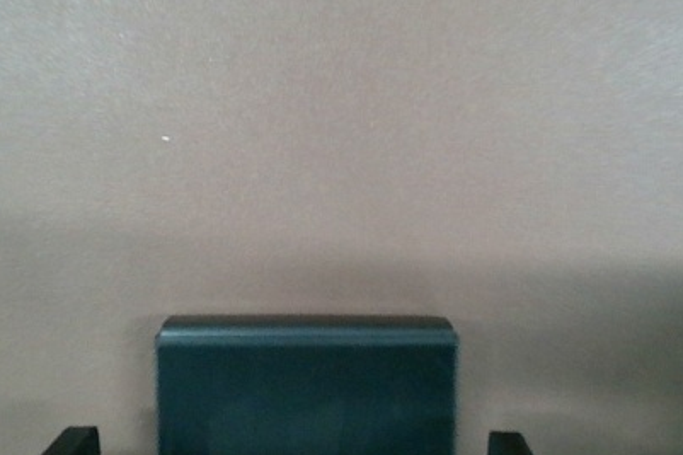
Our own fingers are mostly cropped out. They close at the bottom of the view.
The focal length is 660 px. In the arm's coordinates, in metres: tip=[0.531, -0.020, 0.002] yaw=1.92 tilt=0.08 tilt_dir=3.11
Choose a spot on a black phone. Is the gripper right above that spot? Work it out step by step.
Black phone: pixel (305, 454)
Where the gripper would land: (299, 447)
Gap right in the picture: about 0.001 m
Gap up in the picture: about 0.001 m
Picture right, in the arm's axes = (cos(yaw), sin(yaw)) = (cos(1.92), sin(1.92)) = (-0.342, 0.940)
Picture up, in the arm's axes = (-sin(yaw), cos(yaw)) = (-0.940, -0.342)
Move = gap right * picture right + gap up * picture up = 0.001 * (-0.342, 0.940) + 0.001 * (-0.940, -0.342) = (-0.001, 0.001) m
Goal = tip + move = (0.531, -0.020) + (-0.001, 0.001) = (0.530, -0.019) m
Length of the move = sqrt((-0.001)^2 + 0.001^2) = 0.001 m
Lined up (within 0.02 m)? 0.001 < 0.02, so yes
